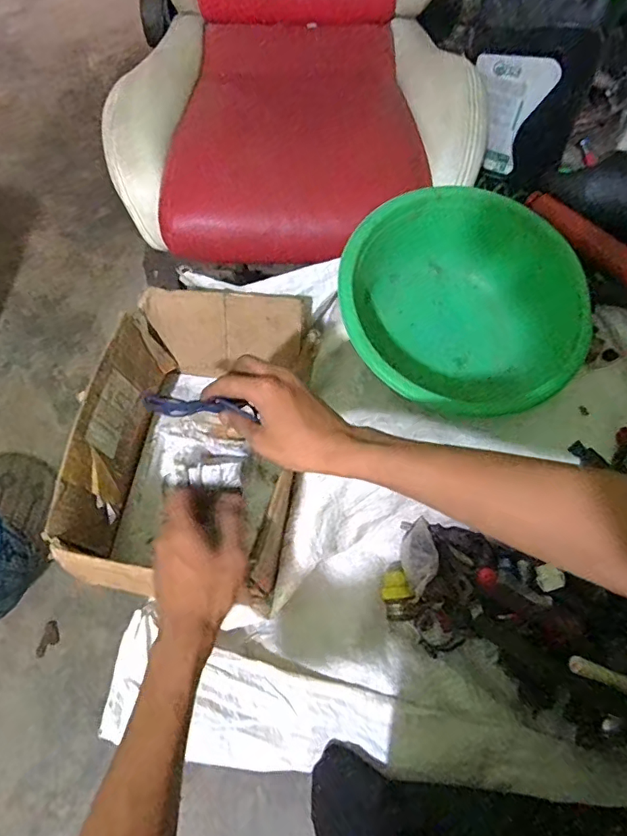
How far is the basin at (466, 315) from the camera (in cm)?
60.4
